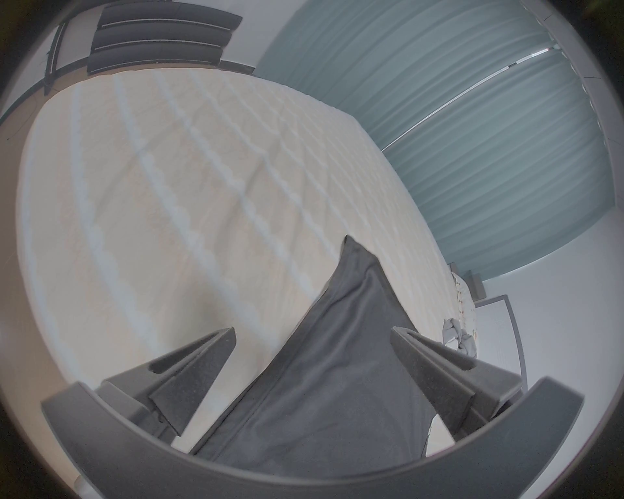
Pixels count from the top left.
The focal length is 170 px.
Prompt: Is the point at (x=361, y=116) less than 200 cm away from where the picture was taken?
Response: yes

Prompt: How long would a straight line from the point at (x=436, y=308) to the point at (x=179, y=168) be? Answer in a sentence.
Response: It comes to 79.4 cm.

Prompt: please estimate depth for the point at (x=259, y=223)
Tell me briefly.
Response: 19.0 cm, roughly.

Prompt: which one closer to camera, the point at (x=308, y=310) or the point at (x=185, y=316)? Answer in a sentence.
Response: I'd say the point at (x=185, y=316).

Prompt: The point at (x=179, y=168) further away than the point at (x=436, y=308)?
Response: no

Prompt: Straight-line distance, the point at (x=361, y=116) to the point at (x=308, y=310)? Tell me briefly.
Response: Looks like 159.3 cm.

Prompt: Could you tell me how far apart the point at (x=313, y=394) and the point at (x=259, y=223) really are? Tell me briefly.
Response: Roughly 19.8 cm.

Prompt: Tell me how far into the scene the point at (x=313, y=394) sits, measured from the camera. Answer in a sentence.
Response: Its depth is about 14.3 cm.

